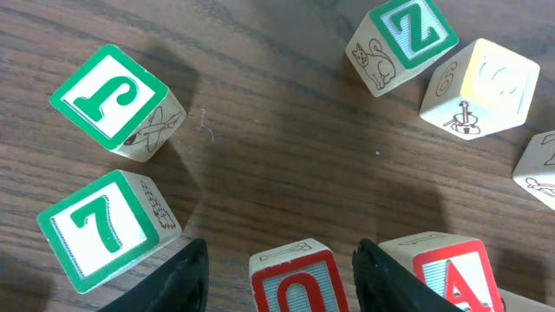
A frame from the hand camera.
Q: fingertips—the block located at (113,224) distance?
A: 0.055 m from the fingertips.
